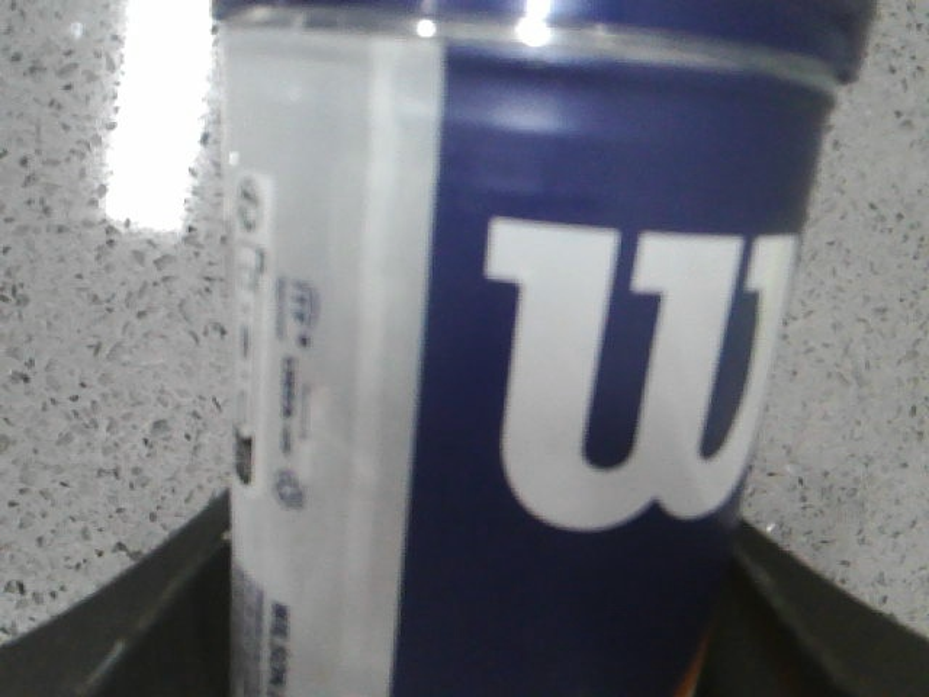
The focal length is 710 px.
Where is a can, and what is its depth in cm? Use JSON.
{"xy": [517, 218], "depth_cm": 6.0}
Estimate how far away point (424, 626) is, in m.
0.07
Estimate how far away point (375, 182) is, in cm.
6.1
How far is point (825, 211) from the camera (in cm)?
17.3
